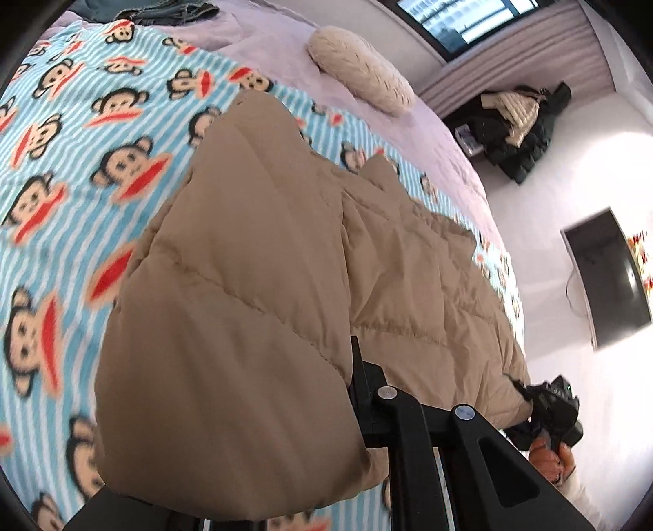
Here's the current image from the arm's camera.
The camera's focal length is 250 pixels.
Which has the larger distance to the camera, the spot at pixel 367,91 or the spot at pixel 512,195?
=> Probably the spot at pixel 512,195.
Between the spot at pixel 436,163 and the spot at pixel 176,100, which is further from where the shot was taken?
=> The farther one is the spot at pixel 436,163.
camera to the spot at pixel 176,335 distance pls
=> Somewhere near 63 mm.
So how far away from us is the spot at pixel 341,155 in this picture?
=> The camera is 350 mm from the spot at pixel 341,155.
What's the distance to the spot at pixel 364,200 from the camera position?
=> The depth is 223 mm.
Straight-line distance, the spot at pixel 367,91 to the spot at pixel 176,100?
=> They're about 478 mm apart.
